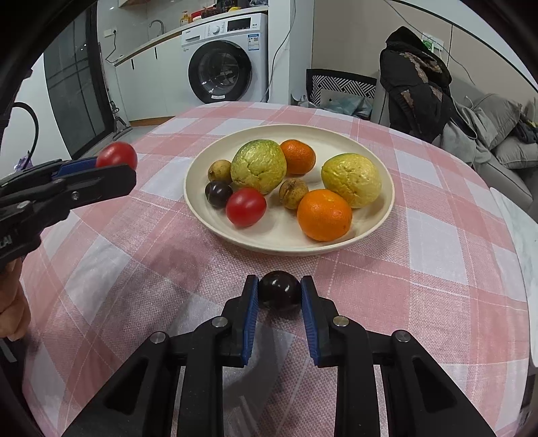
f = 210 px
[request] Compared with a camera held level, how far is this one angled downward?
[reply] 47°.
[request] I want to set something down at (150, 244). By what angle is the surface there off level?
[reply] 0°.
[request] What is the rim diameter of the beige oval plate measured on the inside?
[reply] 18.9 cm.
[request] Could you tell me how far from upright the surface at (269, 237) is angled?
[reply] 89°.
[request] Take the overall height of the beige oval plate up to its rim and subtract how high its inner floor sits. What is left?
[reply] 2.4 cm.
